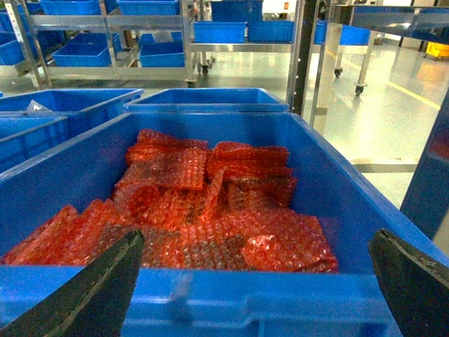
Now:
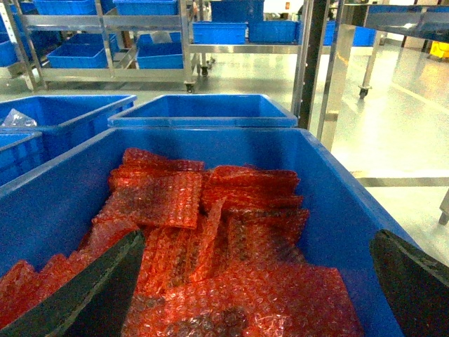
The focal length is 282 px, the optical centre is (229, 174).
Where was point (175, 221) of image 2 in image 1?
[185, 184]
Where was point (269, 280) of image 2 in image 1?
[260, 216]
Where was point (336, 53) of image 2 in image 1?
[325, 49]
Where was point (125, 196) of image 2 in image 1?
[142, 167]
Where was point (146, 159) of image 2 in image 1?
[157, 139]
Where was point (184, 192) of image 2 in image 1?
[191, 163]
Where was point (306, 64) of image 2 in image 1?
[299, 59]
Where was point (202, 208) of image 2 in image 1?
[206, 176]
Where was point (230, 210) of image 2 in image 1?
[230, 178]
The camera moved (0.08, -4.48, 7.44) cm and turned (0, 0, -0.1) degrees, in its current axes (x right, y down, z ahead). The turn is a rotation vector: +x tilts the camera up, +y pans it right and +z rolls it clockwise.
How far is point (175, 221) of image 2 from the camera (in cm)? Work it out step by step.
Same point in image 1: (185, 184)
Lens distortion: small
Corrected for the turn = (185, 184) rotated by (0, 0, 0.1) degrees = (185, 184)
Disparity in y = 184 - 221 = -37 px
Pixels from centre = 184 - 174 = 10 px
Depth = (focal length × move down - pixels from centre × move ahead) / disparity = (282 × (-4.48) - 10 × 7.44) / (-37) = (-1263.36 - 74.4) / (-37) = -1337.76 / (-37) = 36.2 cm
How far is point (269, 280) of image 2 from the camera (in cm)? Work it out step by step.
Same point in image 1: (260, 216)
Lens distortion: small
Corrected for the turn = (260, 216) rotated by (0, 0, 0.1) degrees = (260, 216)
Disparity in y = 216 - 280 = -64 px
Pixels from centre = 216 - 174 = 42 px
Depth = (focal length × move down - pixels from centre × move ahead) / disparity = (282 × (-4.48) - 42 × 7.44) / (-64) = (-1263.36 - 312.48) / (-64) = -1575.84 / (-64) = 24.6 cm
